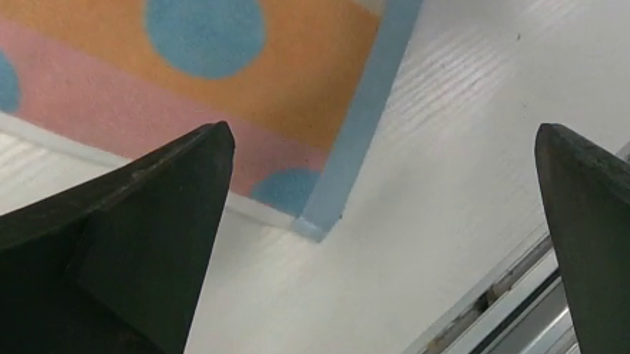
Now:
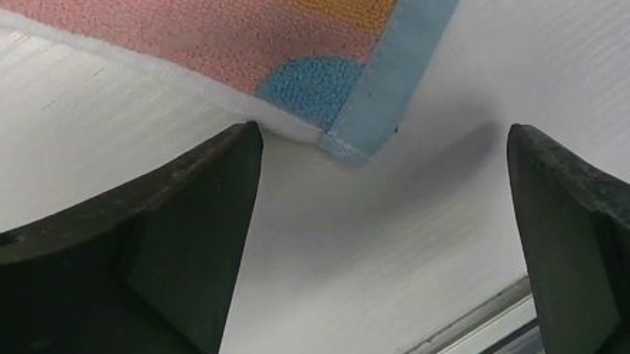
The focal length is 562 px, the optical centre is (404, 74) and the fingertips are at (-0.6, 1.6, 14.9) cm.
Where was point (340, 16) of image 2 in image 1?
[304, 141]
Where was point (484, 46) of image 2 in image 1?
[393, 157]
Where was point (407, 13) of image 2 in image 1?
[345, 138]
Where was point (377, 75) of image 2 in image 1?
[328, 178]
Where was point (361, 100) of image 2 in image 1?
[318, 195]
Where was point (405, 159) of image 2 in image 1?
[348, 238]
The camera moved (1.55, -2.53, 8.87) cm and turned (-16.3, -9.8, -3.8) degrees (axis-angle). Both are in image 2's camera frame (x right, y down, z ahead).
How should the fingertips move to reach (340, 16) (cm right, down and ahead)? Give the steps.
In image 1: (304, 141)
Lens distortion: small
With the camera's turn undone = (304, 141) rotated by (16.3, 9.8, 3.8) degrees = (402, -24)
Disparity in x = 402 - 340 = 62 px
Pixels from centre = 402 - 404 = -2 px
Depth = (focal length * move right - pixels from centre * move ahead) / disparity = (562 * 1.55 - (-2) * 8.87) / 62 = (871.1 - (-17.74)) / 62 = 888.84 / 62 = 14.3 cm
Right of the camera = (x - centre x) * depth / focal length = (340 - 404) * 14.3 / 562 = -1.6 cm
Down from the camera = (y - centre y) * depth / focal length = (16 - 74) * 14.3 / 562 = -1.5 cm
Offset = (right, down, depth) - fingertips = (-1.6, -1.5, 14.3) - (-0.6, 1.6, 14.9) = (-1.0, -3.1, -0.6) cm
Between the fingers? no
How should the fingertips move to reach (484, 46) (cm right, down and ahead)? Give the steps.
In image 1: (393, 157)
Lens distortion: small
With the camera's turn undone = (393, 157) rotated by (16.3, 9.8, 3.8) degrees = (490, -2)
Disparity in y = -2 - 46 = -48 px
Pixels from centre = -2 - 74 = -76 px
Depth = (focal length * move down - pixels from centre * move ahead) / disparity = (562 * (-2.53) - (-76) * 8.87) / (-48) = (-1421.86 - (-674.12)) / (-48) = -747.74 / (-48) = 15.6 cm
Right of the camera = (x - centre x) * depth / focal length = (484 - 404) * 15.6 / 562 = 2.2 cm
Down from the camera = (y - centre y) * depth / focal length = (46 - 74) * 15.6 / 562 = -0.8 cm
Offset = (right, down, depth) - fingertips = (2.2, -0.8, 15.6) - (-0.6, 1.6, 14.9) = (2.8, -2.4, 0.7) cm
Between the fingers? no
